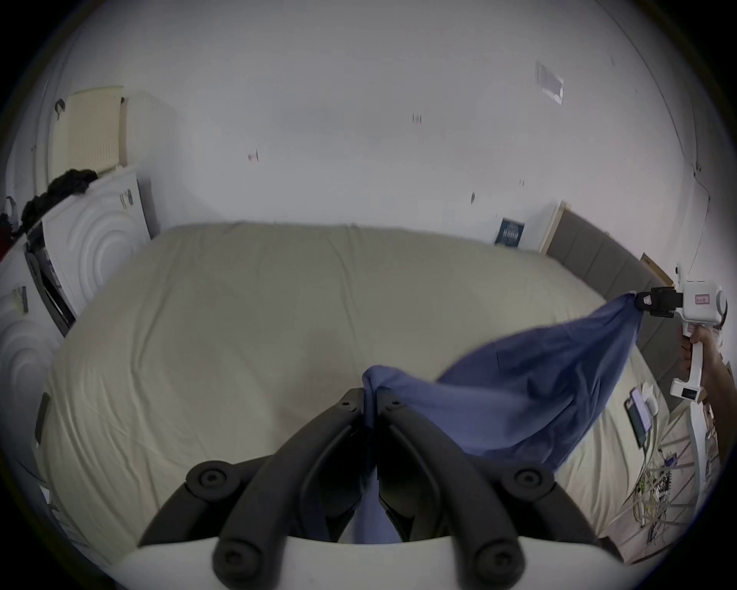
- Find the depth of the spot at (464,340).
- 48.0 cm.
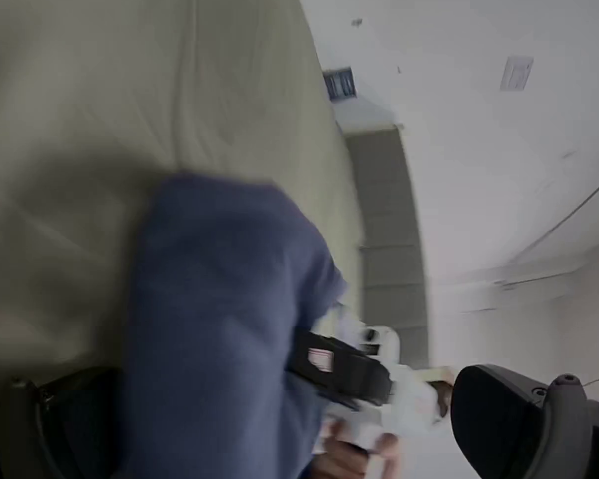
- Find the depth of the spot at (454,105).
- 120.7 cm.
